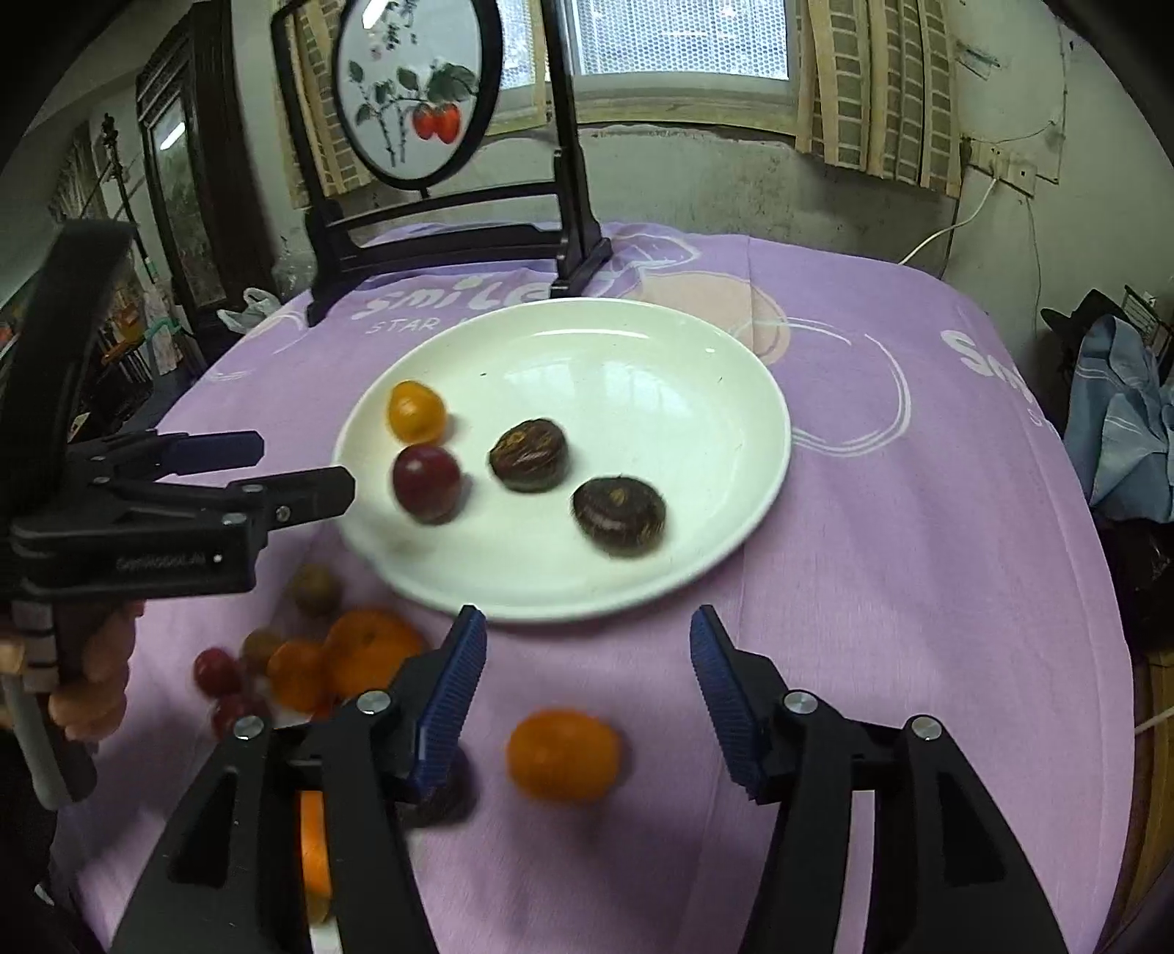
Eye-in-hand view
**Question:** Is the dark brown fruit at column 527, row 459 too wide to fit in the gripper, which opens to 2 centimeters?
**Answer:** Yes.

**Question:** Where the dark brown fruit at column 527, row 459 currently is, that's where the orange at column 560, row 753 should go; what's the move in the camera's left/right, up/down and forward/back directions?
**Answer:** Left by 2 centimeters, then up by 10 centimeters, then forward by 9 centimeters.

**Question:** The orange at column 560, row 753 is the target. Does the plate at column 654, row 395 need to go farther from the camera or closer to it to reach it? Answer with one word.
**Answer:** Closer.

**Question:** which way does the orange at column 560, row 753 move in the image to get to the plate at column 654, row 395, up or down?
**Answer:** Up.

